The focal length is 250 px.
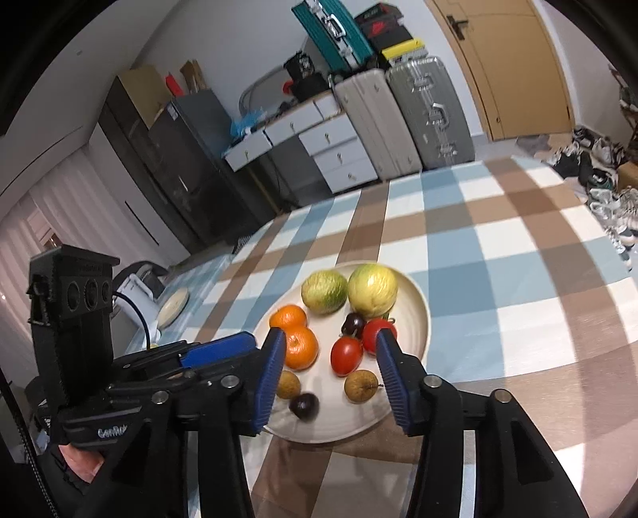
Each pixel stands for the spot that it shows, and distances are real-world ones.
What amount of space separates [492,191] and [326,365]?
34.7 centimetres

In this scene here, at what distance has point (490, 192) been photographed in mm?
306

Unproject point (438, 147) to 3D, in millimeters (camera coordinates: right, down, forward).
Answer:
(783, -930, 1476)

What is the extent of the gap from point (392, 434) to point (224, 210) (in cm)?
244.6

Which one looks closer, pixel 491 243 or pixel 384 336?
pixel 384 336

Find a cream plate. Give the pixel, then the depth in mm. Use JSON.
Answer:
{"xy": [423, 303], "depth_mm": 206}

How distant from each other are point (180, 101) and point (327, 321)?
2.349m

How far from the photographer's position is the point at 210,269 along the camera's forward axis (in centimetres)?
95.3

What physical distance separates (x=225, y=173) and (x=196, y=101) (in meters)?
0.823

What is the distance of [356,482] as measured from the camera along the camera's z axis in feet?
0.451

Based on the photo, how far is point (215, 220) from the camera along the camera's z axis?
7.725 ft

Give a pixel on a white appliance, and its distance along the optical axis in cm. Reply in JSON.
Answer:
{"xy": [135, 295], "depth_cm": 88.5}

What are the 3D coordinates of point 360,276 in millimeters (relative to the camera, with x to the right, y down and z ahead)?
(29, 1, 234)

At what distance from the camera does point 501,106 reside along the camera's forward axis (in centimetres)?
137.7

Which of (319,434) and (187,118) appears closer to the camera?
(319,434)

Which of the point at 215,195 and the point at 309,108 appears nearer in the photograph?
the point at 309,108

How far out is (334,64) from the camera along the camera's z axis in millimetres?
1332

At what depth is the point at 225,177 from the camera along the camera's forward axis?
1.901 metres

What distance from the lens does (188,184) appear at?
2.066 m
